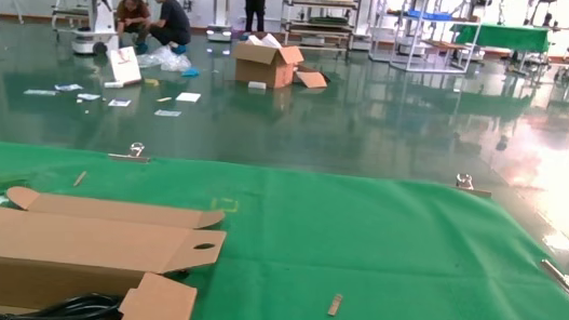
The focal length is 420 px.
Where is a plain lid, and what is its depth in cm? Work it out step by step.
Location: (44, 203)
Edge pixels: (7, 197), (218, 222)
Apparent size = √((218 - 7)² + (222 - 197)²) = 212 px
Real size ≈ 29.7 cm
Distance from the camera = focal length · real size / apparent size = 420 · 29.7 / 212 = 58.8 cm
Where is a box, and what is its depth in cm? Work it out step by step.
Location: (265, 64)
Edge pixels: (236, 63), (292, 68)
Apparent size = √((292 - 236)² + (68 - 63)²) = 56 px
Real size ≈ 55.9 cm
Distance from the camera = focal length · real size / apparent size = 420 · 55.9 / 56 = 419.2 cm
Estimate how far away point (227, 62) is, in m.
4.942
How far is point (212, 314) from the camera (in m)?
0.422
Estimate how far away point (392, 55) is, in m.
5.206
